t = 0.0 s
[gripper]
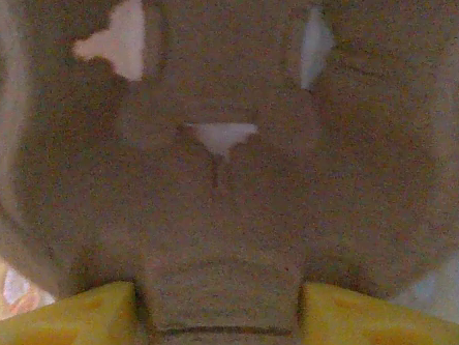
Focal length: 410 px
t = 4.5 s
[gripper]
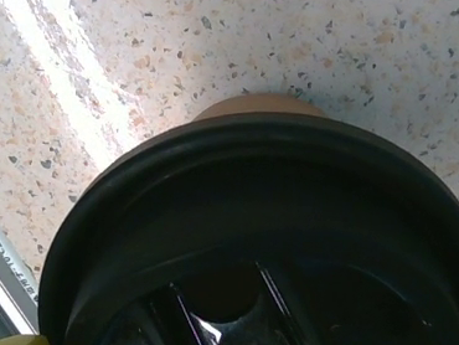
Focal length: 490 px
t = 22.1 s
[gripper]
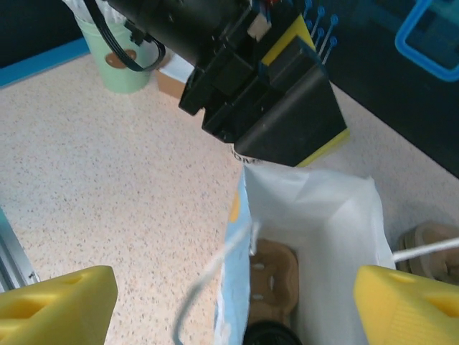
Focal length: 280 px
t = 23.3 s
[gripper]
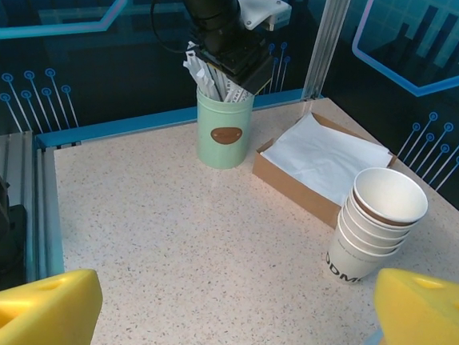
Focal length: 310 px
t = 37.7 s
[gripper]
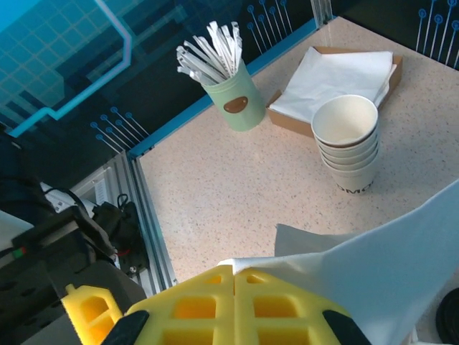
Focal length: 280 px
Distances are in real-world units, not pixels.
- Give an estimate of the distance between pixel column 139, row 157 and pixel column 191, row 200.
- approximately 278 mm
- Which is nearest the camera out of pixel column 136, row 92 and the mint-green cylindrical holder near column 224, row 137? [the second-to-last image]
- the mint-green cylindrical holder near column 224, row 137
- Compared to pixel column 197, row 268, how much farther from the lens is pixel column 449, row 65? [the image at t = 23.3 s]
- approximately 87 mm
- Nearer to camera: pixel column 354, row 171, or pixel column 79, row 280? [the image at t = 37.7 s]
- pixel column 79, row 280
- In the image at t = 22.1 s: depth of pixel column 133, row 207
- approximately 482 mm
